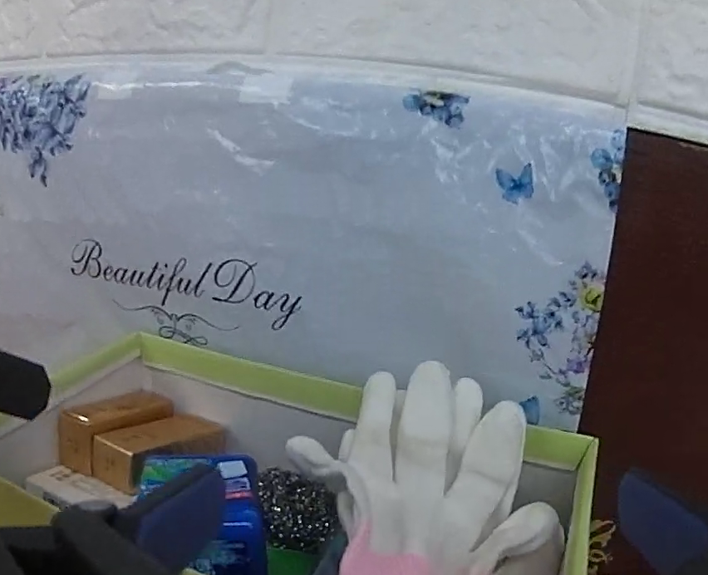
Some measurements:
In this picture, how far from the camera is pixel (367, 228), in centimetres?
31.4 centimetres from the camera.
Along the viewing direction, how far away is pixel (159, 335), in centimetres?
Pixel (159, 335) sits about 37.7 centimetres away.
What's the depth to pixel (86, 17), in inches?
14.8 inches, roughly.
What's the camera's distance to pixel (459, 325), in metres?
It's 0.308 metres away.
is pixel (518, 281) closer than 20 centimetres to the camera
no
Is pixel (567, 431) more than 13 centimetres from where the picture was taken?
yes
